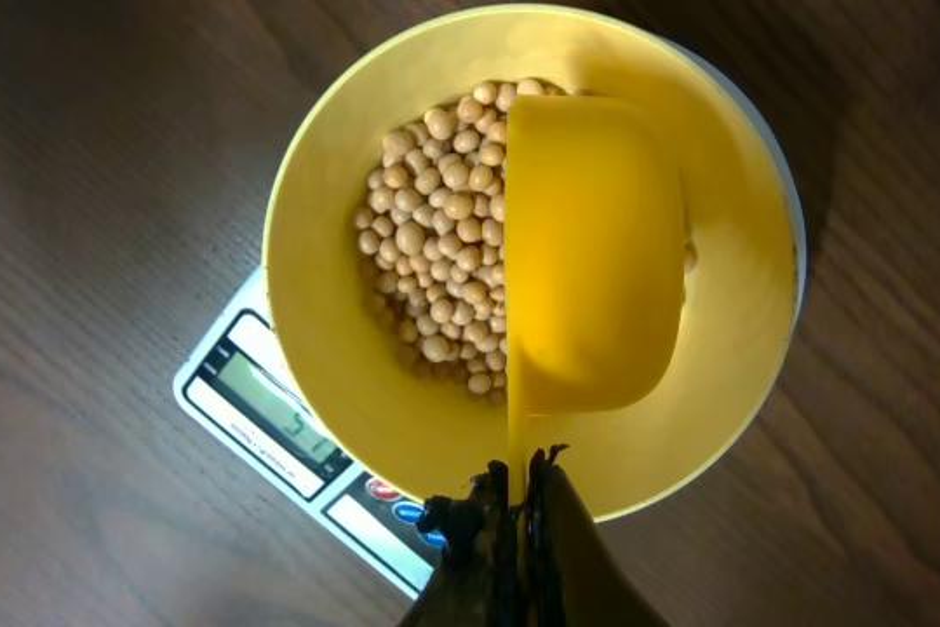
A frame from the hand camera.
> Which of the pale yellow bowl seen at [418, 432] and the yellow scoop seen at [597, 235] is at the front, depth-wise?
the yellow scoop
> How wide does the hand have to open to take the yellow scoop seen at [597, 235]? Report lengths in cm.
3.0 cm
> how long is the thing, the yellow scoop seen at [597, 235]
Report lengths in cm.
5.5 cm
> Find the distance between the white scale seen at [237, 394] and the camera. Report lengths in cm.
21.5 cm
